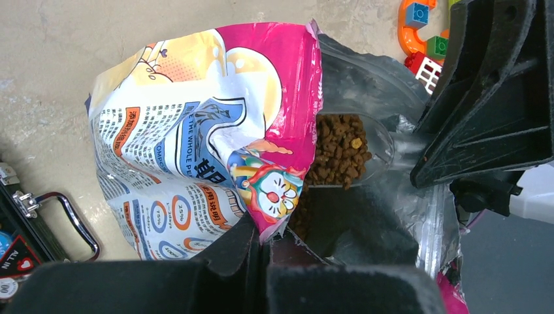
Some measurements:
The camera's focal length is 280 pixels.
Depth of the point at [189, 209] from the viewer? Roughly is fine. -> 0.16 m.
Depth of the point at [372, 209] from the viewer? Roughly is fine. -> 0.21 m.
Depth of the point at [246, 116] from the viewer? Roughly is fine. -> 0.13 m.
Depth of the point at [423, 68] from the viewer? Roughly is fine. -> 0.47 m.
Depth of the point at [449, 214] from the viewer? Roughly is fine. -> 0.20 m.
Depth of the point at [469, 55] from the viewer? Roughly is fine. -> 0.19 m.
